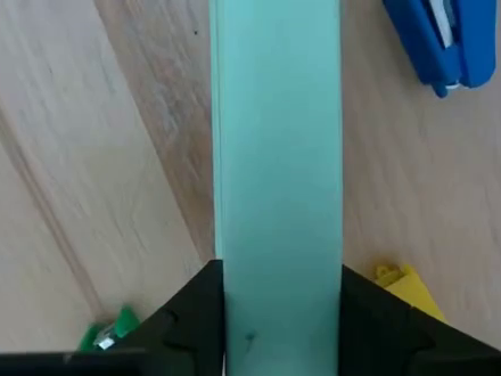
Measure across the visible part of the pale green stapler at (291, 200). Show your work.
Real size ≈ 2.9 cm
Opposite edges: (214, 202), (341, 200)
Size in pixels = √((341 − 214)² + (202 − 200)²) = 127 px
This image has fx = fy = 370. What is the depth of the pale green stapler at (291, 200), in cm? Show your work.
Depth = focal length × real size / size in pixels = 370 × 2.9 / 127 = 8.4 cm
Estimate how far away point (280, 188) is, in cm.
8.3
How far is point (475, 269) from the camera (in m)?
0.15
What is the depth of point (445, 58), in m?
0.11
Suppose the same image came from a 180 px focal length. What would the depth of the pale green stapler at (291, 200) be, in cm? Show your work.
Depth = focal length × real size / size in pixels = 180 × 2.9 / 127 = 4.1 cm
